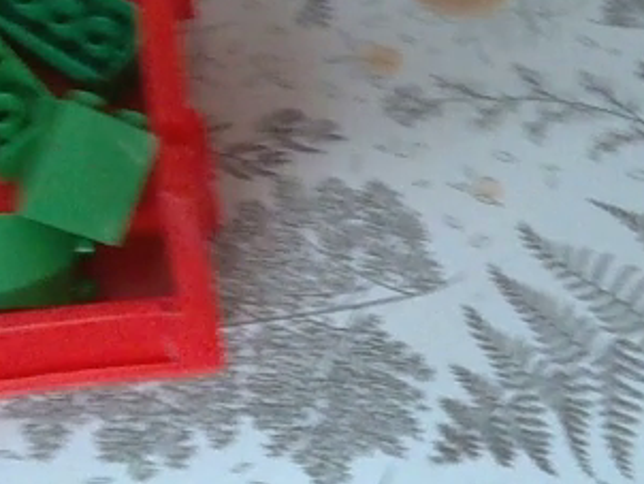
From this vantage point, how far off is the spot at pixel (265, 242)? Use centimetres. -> 30.1
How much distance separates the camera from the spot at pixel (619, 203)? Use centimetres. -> 30.6
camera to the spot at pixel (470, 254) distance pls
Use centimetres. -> 30.0
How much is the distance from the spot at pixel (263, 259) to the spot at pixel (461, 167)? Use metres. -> 0.081
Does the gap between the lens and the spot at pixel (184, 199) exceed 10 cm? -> yes
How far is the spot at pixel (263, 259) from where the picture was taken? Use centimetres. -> 29.9
